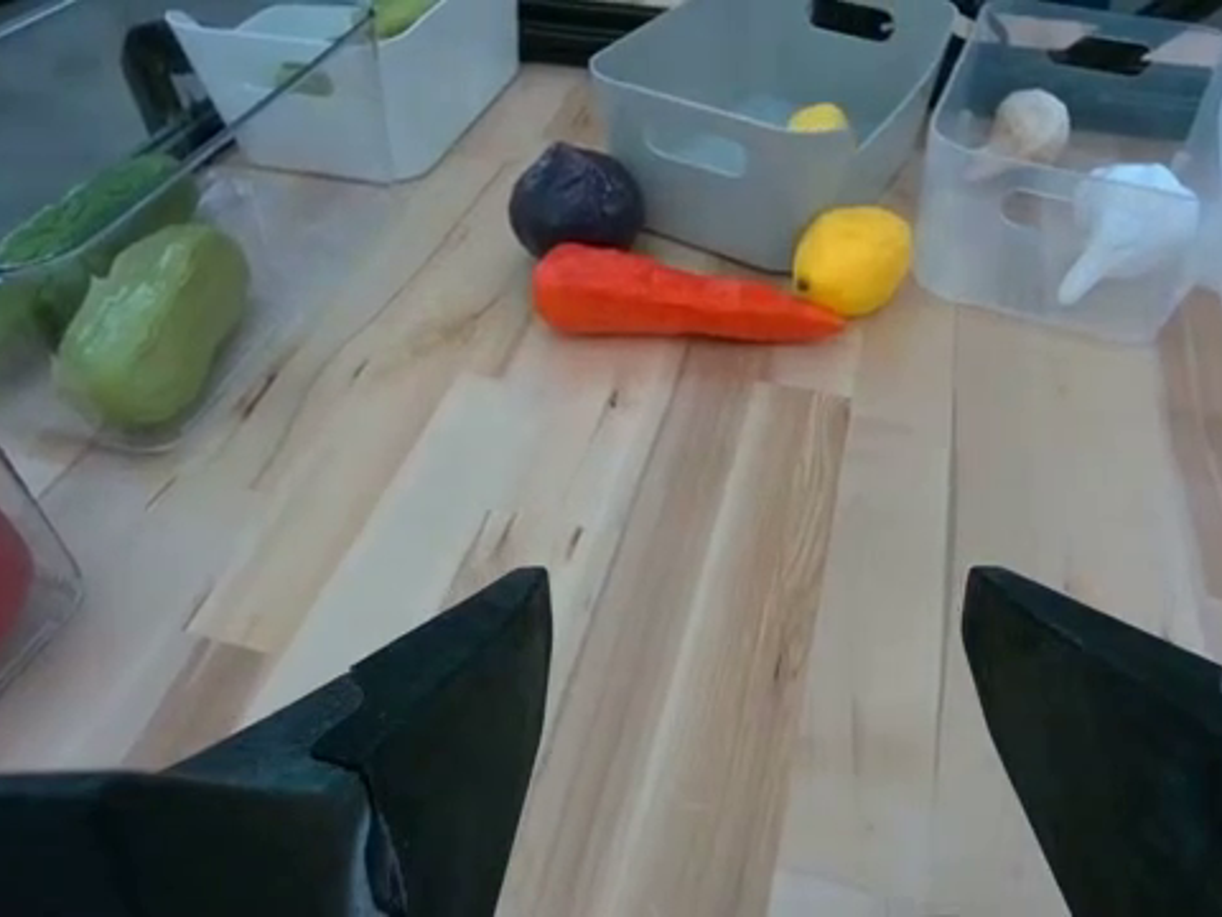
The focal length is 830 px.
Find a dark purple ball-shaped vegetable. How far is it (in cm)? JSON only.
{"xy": [576, 199], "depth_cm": 38.6}
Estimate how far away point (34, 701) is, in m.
0.268
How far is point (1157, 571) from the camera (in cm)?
30.8
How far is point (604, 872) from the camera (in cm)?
23.7
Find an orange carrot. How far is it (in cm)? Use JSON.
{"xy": [604, 291], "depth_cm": 37.0}
